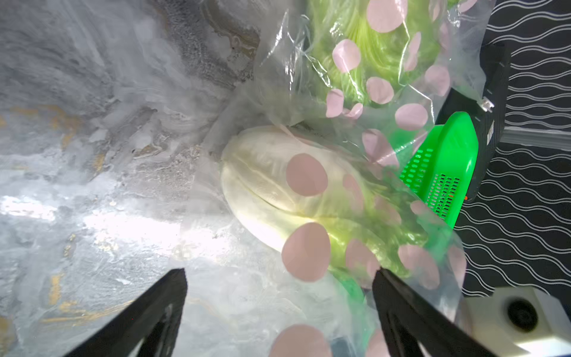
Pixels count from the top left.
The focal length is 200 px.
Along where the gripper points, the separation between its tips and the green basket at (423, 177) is 19.2 cm.
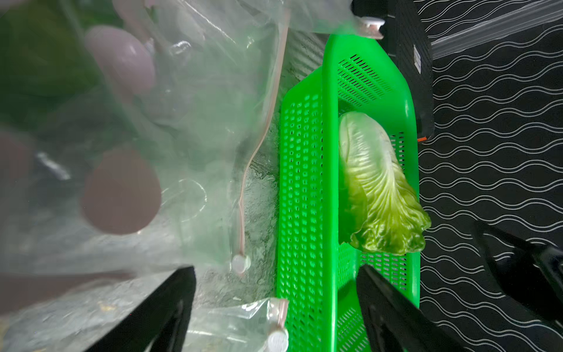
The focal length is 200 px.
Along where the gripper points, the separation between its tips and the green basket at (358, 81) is 21.7 cm.
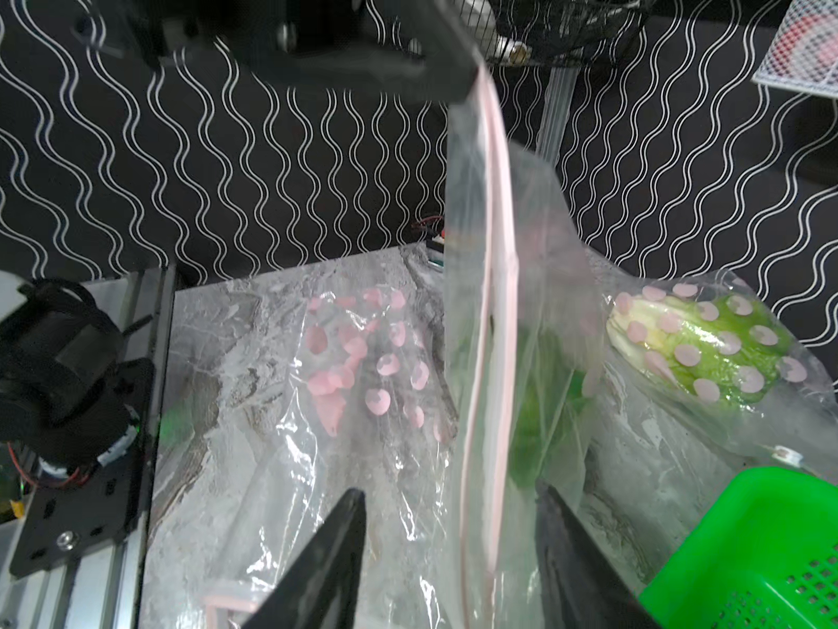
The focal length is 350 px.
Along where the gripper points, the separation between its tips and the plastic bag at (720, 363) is 25.9 cm.
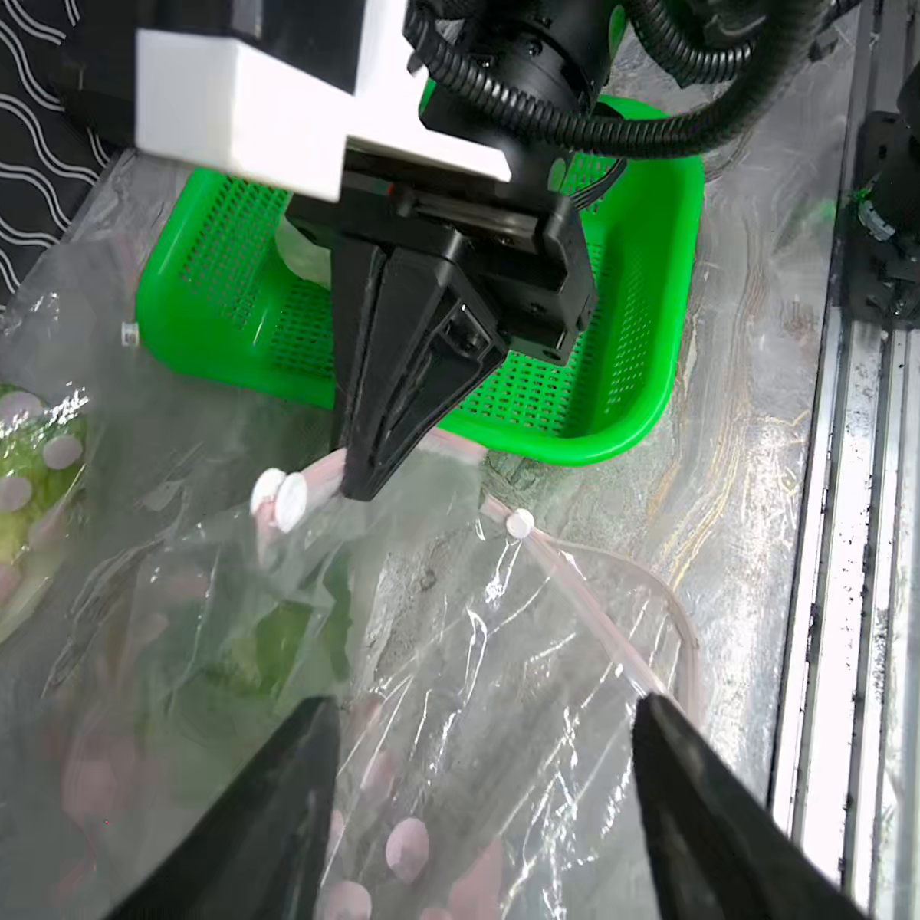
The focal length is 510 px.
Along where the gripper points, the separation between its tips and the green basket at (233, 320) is 35.5 cm.
